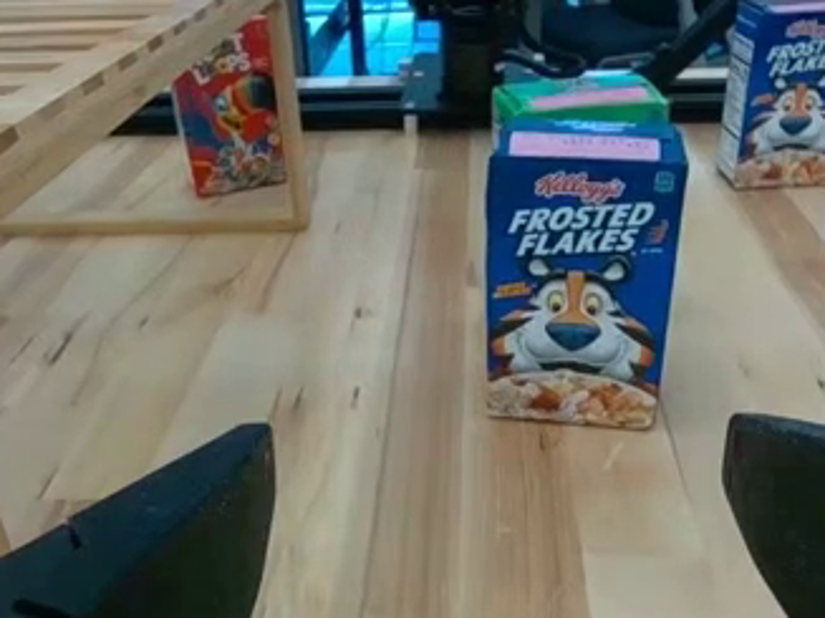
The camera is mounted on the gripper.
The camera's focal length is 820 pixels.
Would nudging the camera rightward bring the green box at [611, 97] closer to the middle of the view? yes
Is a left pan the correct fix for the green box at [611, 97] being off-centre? no
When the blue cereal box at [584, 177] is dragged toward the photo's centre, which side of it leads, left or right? left
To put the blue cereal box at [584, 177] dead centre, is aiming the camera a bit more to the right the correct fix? yes
